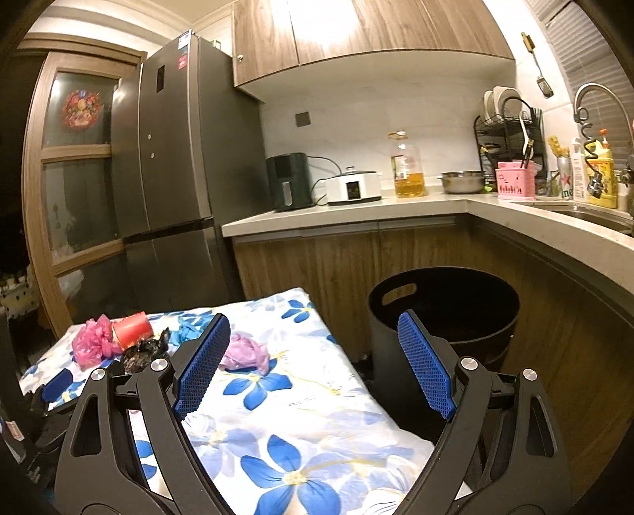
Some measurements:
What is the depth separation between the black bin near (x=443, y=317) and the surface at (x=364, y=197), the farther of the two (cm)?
About 66.8 cm
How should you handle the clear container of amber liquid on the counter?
Grip it firmly around the body and keep it upright so the liquid doesn't spill.
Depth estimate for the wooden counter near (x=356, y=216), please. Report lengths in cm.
About 84.8 cm
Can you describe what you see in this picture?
Your two gripper jaws with blue pads are in front of a table with a blue floral cloth and crumpled plastic bags, in a kitchen with a fridge, a black bin and a counter.
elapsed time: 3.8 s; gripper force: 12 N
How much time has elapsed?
The elapsed time is 3.8 s.
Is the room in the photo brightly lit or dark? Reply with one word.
Bright
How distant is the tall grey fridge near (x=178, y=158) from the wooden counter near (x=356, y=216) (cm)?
About 75.7 cm
